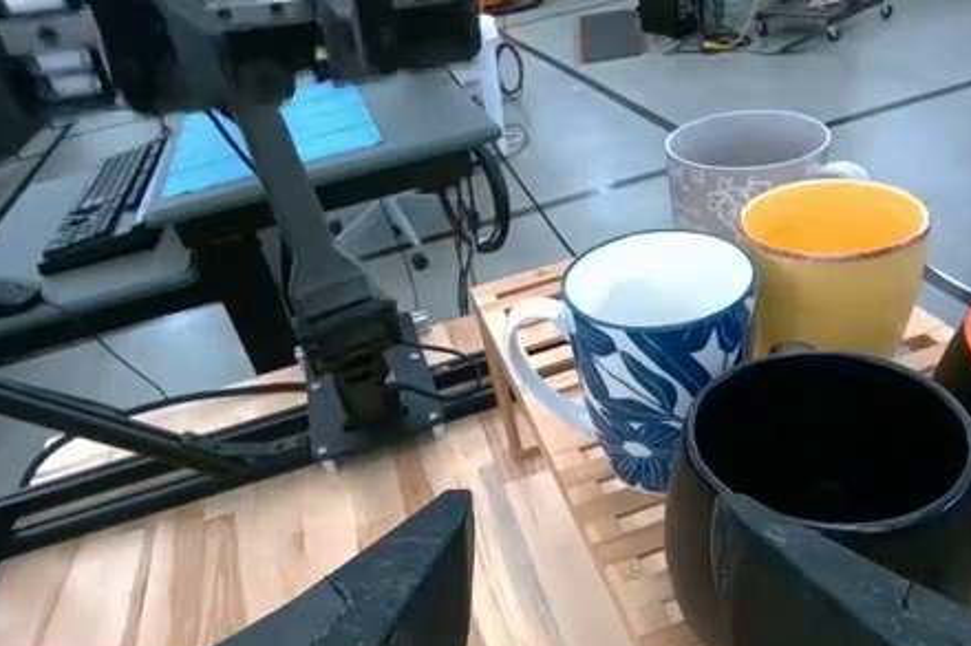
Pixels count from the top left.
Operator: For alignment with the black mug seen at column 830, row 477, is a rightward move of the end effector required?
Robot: Yes
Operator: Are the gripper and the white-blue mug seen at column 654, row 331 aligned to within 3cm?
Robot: No
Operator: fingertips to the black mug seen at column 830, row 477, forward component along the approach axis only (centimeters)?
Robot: 15.3
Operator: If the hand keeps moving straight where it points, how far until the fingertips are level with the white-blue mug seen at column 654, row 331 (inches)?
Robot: 7.3
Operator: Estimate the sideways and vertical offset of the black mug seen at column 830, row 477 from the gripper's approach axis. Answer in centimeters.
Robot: 10.7 right, then 6.9 down
